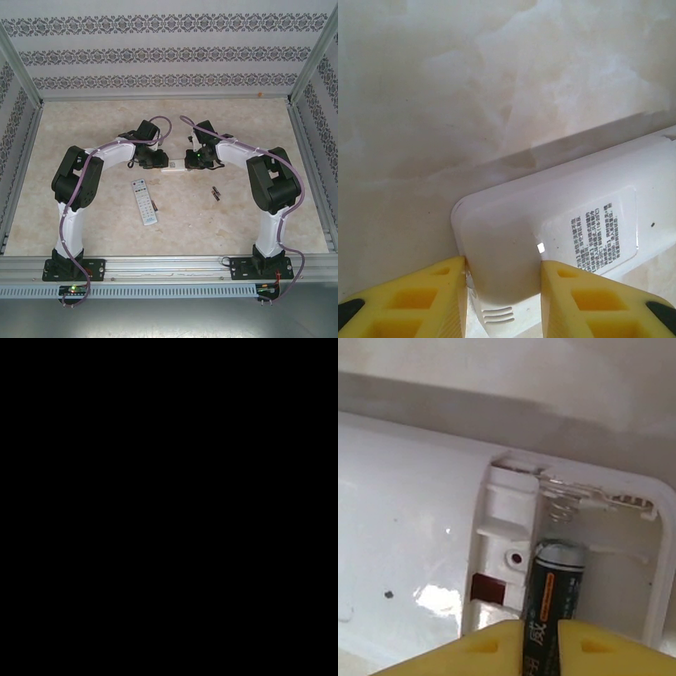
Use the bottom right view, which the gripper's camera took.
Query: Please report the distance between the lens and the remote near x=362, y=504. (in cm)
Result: Approximately 10.3 cm.
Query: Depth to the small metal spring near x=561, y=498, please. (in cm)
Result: Approximately 9.4 cm.
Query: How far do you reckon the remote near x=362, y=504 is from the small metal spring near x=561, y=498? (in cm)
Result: Approximately 4.1 cm.
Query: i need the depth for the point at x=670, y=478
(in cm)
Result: Approximately 9.5 cm.
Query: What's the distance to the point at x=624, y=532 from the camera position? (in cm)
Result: Approximately 10.0 cm.
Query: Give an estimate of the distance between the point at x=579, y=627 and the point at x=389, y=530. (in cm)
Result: Approximately 4.2 cm.
